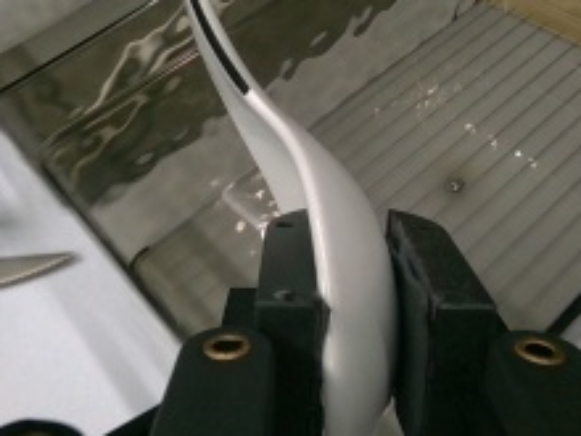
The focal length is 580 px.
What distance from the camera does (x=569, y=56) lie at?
28.4 cm

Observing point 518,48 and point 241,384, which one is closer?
point 241,384

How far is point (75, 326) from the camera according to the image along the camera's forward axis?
239 millimetres

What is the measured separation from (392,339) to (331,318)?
0.01 meters

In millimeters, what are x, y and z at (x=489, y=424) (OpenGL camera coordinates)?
(24, -25, -70)

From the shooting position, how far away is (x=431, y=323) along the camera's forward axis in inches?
2.88

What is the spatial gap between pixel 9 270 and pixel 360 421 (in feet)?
0.73

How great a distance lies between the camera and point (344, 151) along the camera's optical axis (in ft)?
0.88

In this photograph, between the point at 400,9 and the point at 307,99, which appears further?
the point at 400,9

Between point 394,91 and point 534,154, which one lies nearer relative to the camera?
point 534,154

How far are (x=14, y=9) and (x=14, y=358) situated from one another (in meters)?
0.22

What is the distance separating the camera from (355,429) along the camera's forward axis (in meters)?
0.08

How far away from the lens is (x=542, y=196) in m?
0.24

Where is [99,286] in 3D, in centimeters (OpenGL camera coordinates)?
(-8.2, -3.0, -24.8)

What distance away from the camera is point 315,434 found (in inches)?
3.12

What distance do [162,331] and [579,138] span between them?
7.82 inches

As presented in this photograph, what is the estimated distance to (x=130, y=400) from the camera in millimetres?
217
